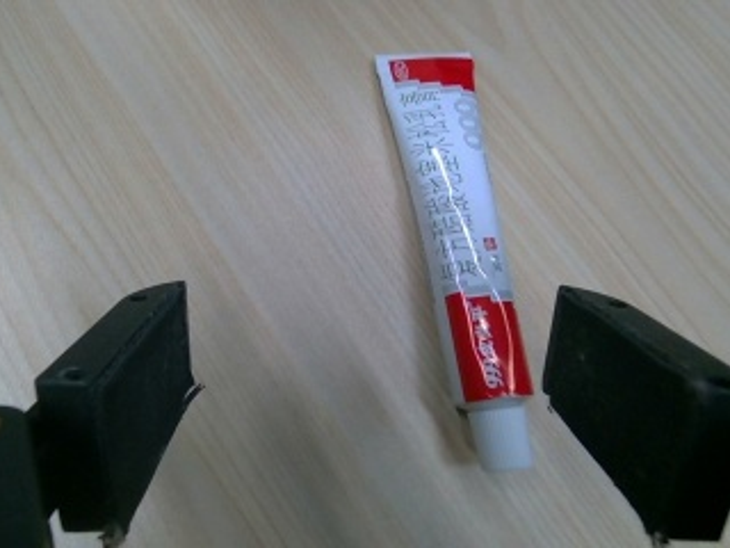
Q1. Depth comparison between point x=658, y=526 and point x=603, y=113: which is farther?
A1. point x=603, y=113

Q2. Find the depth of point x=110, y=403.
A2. approx. 6.2 cm

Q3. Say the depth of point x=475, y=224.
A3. approx. 14.8 cm

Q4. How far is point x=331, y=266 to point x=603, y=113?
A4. approx. 12.9 cm

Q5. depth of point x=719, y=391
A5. approx. 6.6 cm

